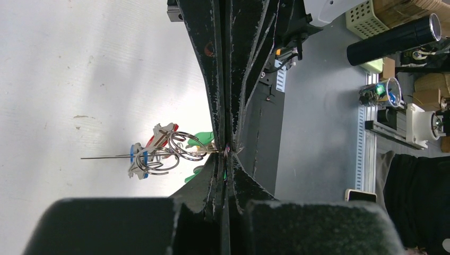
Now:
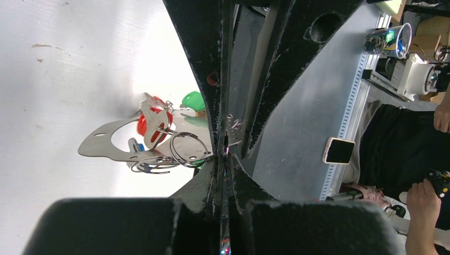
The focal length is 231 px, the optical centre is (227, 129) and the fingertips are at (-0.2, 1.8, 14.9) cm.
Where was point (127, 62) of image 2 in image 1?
[146, 125]
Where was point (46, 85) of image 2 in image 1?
[80, 147]
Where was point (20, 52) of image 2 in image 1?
[64, 122]
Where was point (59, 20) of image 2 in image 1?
[95, 97]
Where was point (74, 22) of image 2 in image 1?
[106, 97]
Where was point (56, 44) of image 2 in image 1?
[91, 115]
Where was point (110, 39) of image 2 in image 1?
[133, 108]
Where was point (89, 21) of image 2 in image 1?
[118, 96]
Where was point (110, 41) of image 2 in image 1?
[133, 110]
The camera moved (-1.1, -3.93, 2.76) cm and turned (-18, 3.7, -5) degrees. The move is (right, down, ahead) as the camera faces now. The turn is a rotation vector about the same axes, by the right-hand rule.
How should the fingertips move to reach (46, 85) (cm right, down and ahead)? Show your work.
In image 1: (80, 147)
Lens distortion: small
Corrected for the turn = (80, 147) rotated by (18, -3.7, 5) degrees = (54, 58)
Disparity in y = 58 − 85 = -27 px
Pixels from centre = 58 − 129 = -71 px
Depth = (focal length × move down − pixels from centre × move ahead) / disparity = (231 × (-3.93) − (-71) × 2.76) / (-27) = (-907.83 − (-195.96)) / (-27) = -711.87 / (-27) = 26.4 cm
Right of the camera ≈ -21.0 cm
Down from the camera ≈ -5.1 cm
Offset = (right, down, depth) − fingertips = (-21.0, -5.1, 26.4) − (-0.2, 1.8, 14.9) = (-20.8, -6.9, 11.5) cm
Between the fingers? no
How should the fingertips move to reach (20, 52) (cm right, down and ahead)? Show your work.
In image 1: (64, 122)
Lens distortion: small
Corrected for the turn = (64, 122) rotated by (18, -3.7, 5) degrees = (32, 26)
Disparity in y = 26 − 52 = -26 px
Pixels from centre = 26 − 129 = -103 px
Depth = (focal length × move down − pixels from centre × move ahead) / disparity = (231 × (-3.93) − (-103) × 2.76) / (-26) = (-907.83 − (-284.28)) / (-26) = -623.55 / (-26) = 24.0 cm
Right of the camera ≈ -21.9 cm
Down from the camera ≈ -8.1 cm
Offset = (right, down, depth) − fingertips = (-21.9, -8.1, 24.0) − (-0.2, 1.8, 14.9) = (-21.7, -9.9, 9.1) cm
Between the fingers? no
